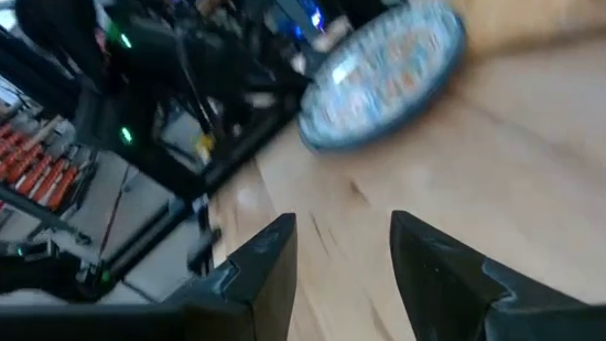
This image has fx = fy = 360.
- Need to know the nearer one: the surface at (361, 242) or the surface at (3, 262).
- The surface at (361, 242).
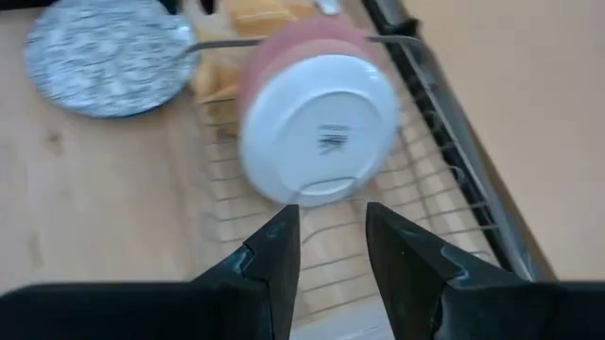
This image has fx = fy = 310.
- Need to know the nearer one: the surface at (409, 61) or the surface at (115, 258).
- The surface at (115, 258).
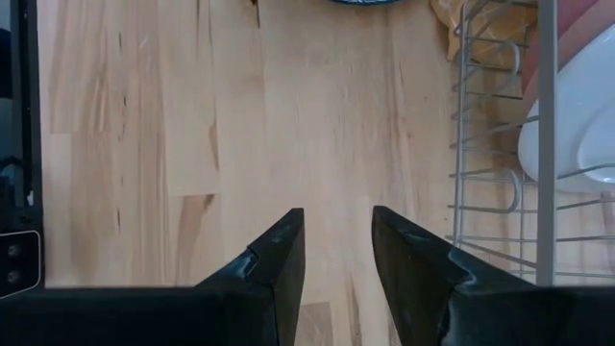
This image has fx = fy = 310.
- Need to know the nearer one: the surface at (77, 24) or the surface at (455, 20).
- The surface at (77, 24).
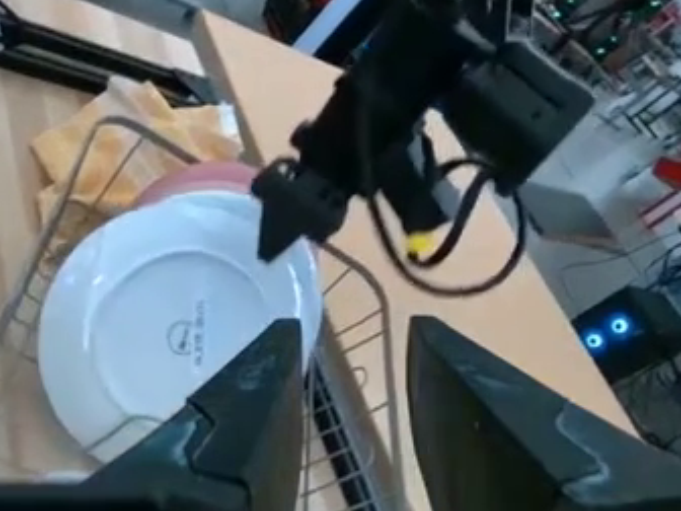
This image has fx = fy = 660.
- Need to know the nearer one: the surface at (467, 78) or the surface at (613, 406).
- The surface at (467, 78).
